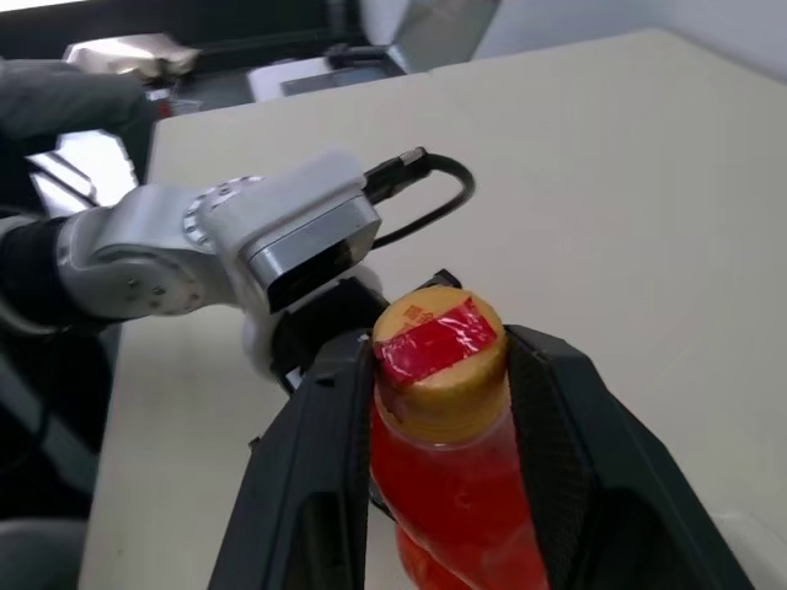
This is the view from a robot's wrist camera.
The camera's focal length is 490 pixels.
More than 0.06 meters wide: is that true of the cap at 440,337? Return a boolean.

False

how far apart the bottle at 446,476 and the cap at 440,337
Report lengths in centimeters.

3.2 centimeters

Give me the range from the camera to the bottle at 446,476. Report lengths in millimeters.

106 millimeters

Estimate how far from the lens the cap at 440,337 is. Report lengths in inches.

3.9 inches

